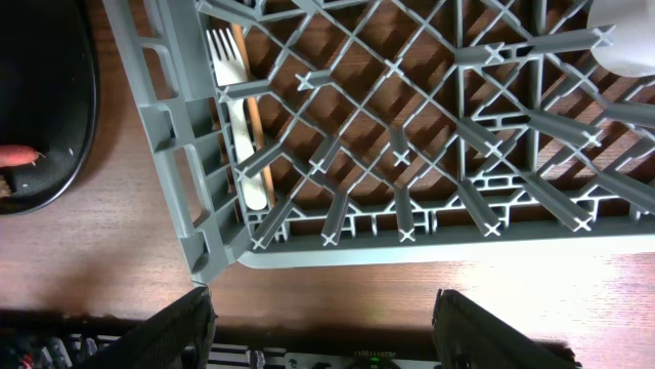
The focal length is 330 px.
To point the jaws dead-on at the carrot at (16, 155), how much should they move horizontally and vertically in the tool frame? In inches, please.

The gripper should go 13.0 in left and 1.8 in down.

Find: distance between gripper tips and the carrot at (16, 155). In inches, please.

Close to 16.6 in.

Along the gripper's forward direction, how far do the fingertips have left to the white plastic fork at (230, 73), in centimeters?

22.4 cm forward.

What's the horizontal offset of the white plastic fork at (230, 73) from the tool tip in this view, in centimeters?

Should be 8.2 cm left.

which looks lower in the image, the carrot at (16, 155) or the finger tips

In the image, the finger tips appear lower than the carrot at (16, 155).

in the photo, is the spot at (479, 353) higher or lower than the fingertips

In the photo, the spot at (479, 353) appears lower than the fingertips.

